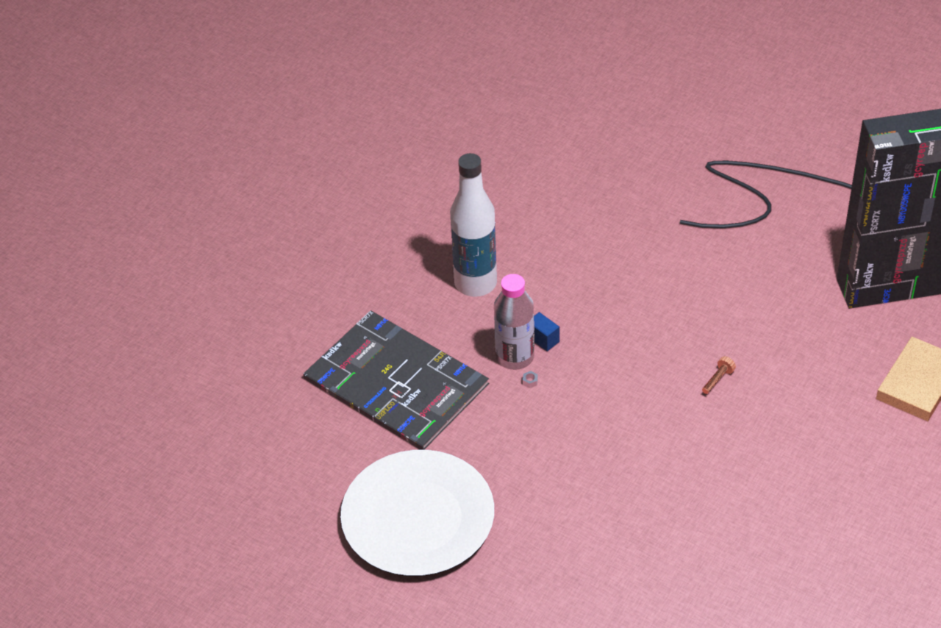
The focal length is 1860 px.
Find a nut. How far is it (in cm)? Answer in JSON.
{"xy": [530, 376], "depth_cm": 248.2}
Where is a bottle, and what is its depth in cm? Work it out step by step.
Position in the image: (473, 232)
Opposite edges: (450, 225), (494, 223)
Apparent size = sqrt((494 - 450)**2 + (225 - 223)**2) = 44 px
Real size ~ 5.8 cm
Distance from the camera = focal length * real size / apparent size = 1860 * 5.8 / 44 = 245.2 cm
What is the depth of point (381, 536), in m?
2.319
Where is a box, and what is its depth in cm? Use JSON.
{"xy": [914, 380], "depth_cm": 243.3}
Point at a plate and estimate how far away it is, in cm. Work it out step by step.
Position in the image: (417, 512)
Opposite edges: (341, 512), (493, 512)
Apparent size = 493 - 341 = 152 px
Real size ~ 19.1 cm
Distance from the camera = focal length * real size / apparent size = 1860 * 19.1 / 152 = 233.7 cm
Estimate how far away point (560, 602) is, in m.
2.249
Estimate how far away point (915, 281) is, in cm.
252.8
